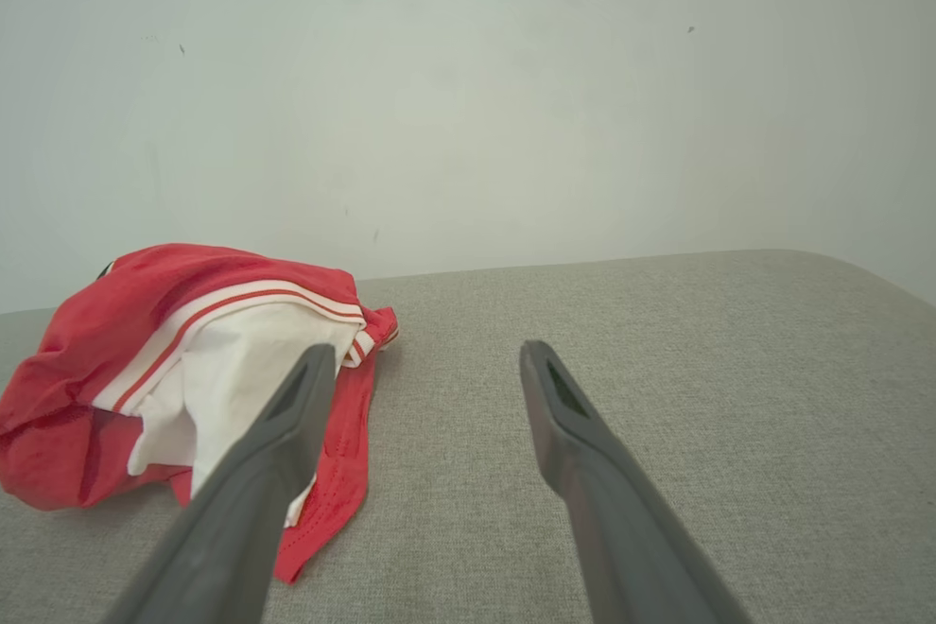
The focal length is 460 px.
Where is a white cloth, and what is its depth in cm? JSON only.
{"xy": [201, 406], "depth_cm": 21.2}
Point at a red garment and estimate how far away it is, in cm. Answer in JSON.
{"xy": [62, 429], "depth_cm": 20.5}
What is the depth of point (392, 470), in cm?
23.5
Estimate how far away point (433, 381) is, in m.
0.293
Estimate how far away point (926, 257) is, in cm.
56.9
